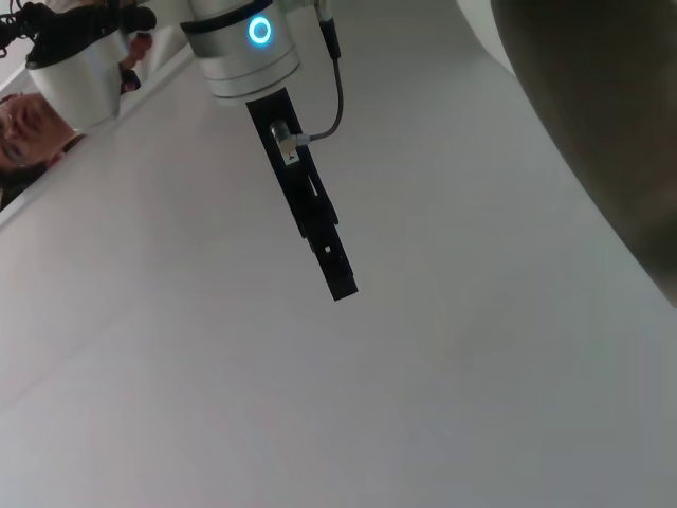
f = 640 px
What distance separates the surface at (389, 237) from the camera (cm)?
The surface at (389, 237) sits about 60.9 cm away.
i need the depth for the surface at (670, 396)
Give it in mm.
That's 489 mm.
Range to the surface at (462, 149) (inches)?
Somewhere near 23.9 in.
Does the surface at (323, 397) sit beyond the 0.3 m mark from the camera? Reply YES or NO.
YES
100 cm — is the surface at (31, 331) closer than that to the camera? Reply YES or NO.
YES
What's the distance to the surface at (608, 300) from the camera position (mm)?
Somewhere near 531 mm.
